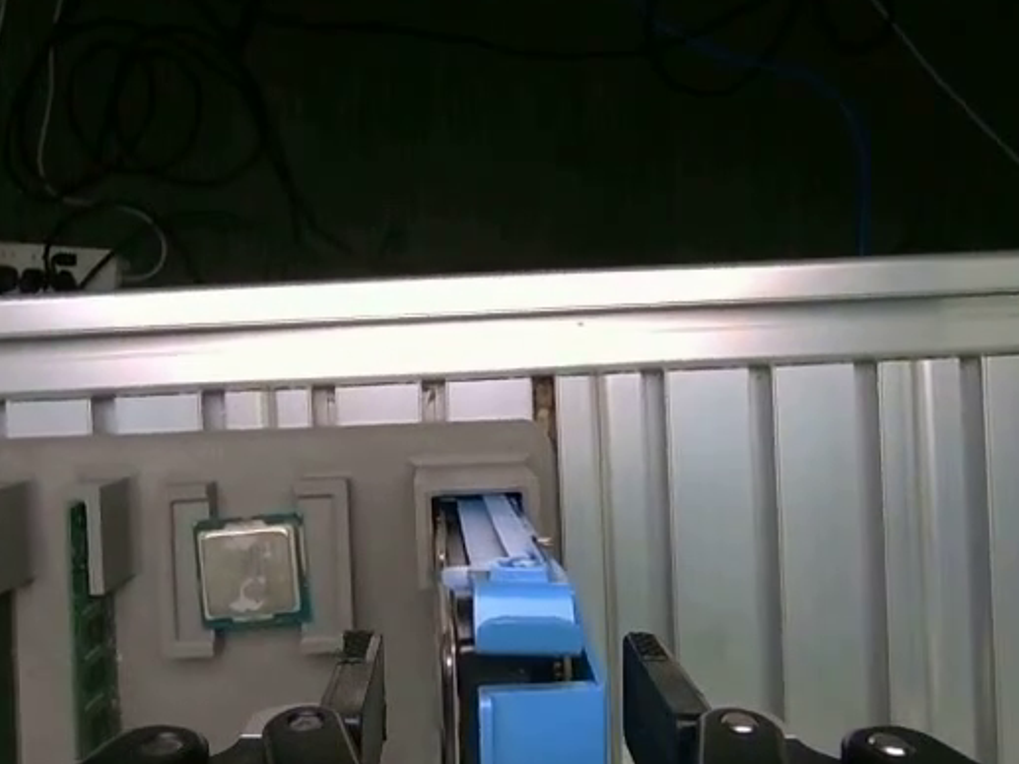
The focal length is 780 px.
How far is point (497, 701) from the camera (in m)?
0.124
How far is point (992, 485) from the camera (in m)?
0.288
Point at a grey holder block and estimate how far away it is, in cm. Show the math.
Pixel: (324, 507)
Edges: (321, 478), (328, 652)
Apparent span = √((328 − 321)² + (652 − 478)²) = 174 px
Real span ≈ 5.9 cm
Distance from the camera = focal length × real span / apparent span = 780 × 5.9 / 174 = 26.4 cm
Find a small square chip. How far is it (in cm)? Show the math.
Pixel: (253, 577)
Edges: (247, 519), (257, 625)
Apparent span = √((257 − 247)² + (625 − 519)²) = 106 px
Real span ≈ 3.7 cm
Distance from the camera = focal length × real span / apparent span = 780 × 3.7 / 106 = 27.2 cm
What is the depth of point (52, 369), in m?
0.281
